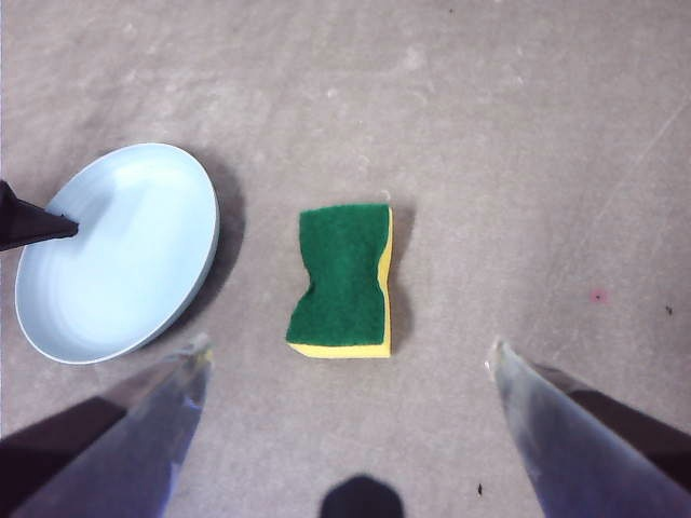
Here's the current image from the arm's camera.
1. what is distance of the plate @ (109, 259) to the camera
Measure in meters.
0.431 m
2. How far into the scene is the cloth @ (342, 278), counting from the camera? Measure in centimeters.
31.8 cm
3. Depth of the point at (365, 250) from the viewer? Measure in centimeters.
32.2 cm
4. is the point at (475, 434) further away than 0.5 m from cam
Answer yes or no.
no
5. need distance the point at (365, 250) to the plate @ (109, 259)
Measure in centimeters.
24.8 cm
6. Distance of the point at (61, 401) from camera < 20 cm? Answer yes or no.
no
